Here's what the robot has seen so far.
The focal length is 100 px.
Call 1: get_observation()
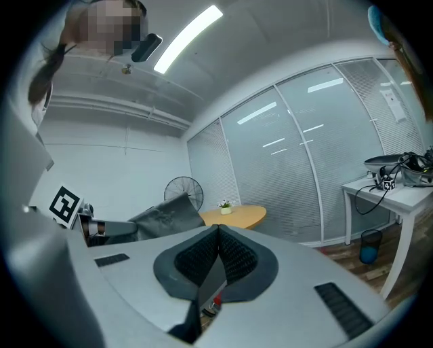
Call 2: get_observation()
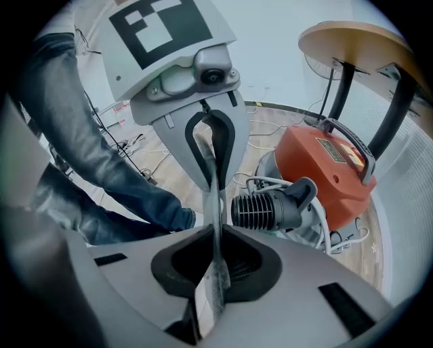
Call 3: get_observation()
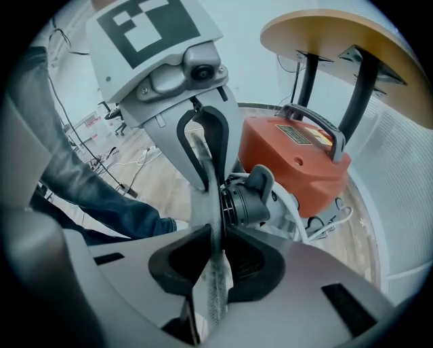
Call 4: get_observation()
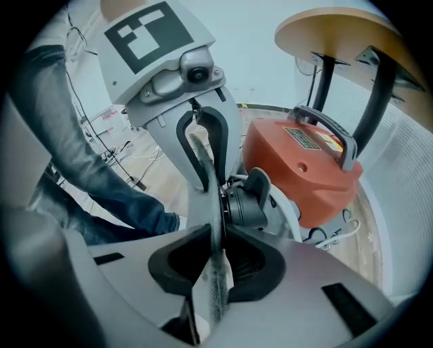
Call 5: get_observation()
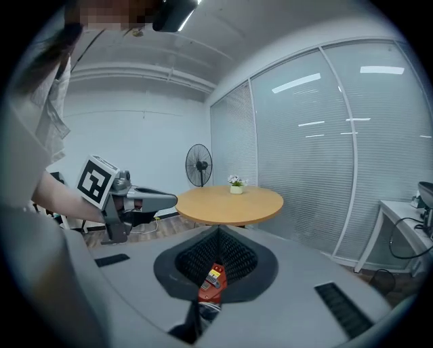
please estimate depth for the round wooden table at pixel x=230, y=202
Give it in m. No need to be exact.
Roughly 0.8 metres
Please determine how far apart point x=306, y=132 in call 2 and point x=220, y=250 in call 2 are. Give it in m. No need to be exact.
Roughly 0.2 metres
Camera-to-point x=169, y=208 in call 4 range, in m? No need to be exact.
Roughly 0.5 metres
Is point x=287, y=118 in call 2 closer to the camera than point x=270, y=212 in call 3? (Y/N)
N
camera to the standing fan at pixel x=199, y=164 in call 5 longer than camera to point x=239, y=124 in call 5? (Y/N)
Y
